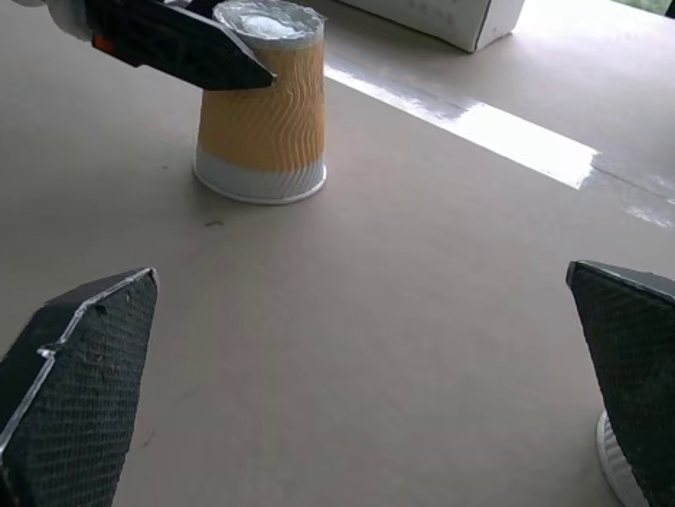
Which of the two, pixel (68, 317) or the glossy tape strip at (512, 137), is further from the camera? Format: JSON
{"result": "glossy tape strip at (512, 137)"}
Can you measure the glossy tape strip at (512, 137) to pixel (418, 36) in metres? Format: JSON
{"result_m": 0.166}
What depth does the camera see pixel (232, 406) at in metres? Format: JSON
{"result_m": 0.199}
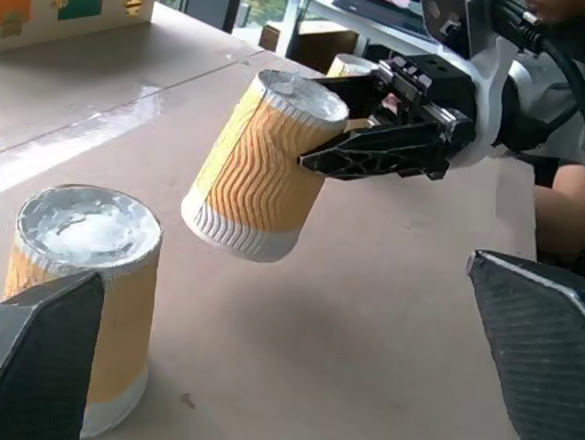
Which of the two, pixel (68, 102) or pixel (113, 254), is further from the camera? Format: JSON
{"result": "pixel (68, 102)"}
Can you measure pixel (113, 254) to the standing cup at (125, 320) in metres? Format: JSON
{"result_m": 0.028}
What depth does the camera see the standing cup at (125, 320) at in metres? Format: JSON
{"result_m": 0.193}
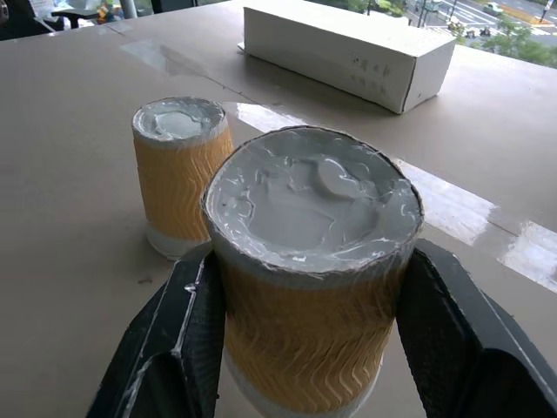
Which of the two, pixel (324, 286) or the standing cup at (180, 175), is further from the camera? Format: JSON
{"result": "standing cup at (180, 175)"}
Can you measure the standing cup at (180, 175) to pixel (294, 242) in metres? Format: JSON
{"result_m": 0.119}
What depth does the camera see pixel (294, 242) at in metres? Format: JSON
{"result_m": 0.079}
